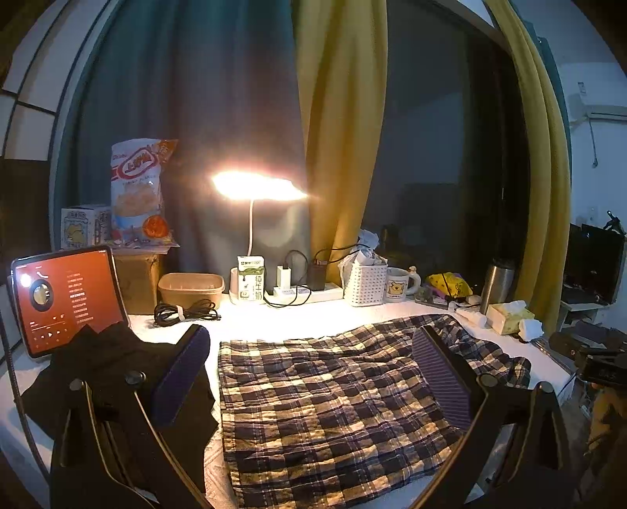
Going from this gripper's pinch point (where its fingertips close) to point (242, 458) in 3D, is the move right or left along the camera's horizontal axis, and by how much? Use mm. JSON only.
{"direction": "left", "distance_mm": 69}

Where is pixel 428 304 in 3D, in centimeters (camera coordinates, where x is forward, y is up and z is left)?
(62.9, -13.2, -33.6)

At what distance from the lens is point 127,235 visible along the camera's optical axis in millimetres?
443

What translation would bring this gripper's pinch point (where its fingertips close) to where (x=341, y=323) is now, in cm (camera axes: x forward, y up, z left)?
(40.3, -11.4, -6.7)

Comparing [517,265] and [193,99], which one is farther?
[517,265]

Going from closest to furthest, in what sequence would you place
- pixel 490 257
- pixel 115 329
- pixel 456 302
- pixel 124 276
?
pixel 115 329, pixel 124 276, pixel 456 302, pixel 490 257

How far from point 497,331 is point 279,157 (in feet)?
2.223

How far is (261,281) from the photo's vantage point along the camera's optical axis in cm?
58.8

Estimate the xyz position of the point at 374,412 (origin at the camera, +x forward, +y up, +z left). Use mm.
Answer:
(242, -188, -76)

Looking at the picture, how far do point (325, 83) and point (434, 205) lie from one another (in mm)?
678

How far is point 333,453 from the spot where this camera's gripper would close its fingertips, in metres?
0.175

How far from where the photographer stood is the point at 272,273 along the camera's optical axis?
65.4 cm

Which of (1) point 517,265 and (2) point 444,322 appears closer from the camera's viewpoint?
(2) point 444,322

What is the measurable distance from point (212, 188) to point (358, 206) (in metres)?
0.376

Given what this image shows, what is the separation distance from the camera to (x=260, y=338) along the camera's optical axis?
0.442 metres

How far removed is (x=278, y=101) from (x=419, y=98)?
0.737m

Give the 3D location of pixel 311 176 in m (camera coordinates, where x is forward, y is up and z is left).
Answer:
(0.598, 0.212, 0.001)

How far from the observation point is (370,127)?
529 mm

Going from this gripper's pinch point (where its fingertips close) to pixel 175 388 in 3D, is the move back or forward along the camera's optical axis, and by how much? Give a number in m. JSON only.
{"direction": "back", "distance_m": 0.065}

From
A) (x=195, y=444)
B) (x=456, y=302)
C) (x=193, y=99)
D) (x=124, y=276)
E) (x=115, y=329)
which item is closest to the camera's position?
(x=195, y=444)

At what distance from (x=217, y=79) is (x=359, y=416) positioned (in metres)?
0.723

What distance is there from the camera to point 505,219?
0.842m

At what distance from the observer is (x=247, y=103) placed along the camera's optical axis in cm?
47.0

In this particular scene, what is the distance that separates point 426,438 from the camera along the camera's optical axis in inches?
7.80

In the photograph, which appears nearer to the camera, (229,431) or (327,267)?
(229,431)

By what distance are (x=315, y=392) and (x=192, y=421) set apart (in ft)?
0.557

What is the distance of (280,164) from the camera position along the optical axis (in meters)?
0.513
